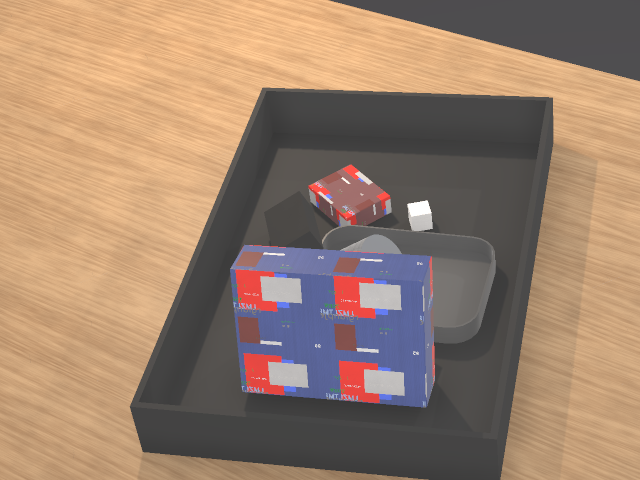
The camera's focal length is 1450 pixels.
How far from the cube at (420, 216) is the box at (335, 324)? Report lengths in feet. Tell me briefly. About 1.0 ft, straight-line.
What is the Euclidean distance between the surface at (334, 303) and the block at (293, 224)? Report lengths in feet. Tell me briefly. Somewhere around 0.9 ft.
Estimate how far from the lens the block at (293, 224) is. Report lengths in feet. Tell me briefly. 6.0 ft from the camera.
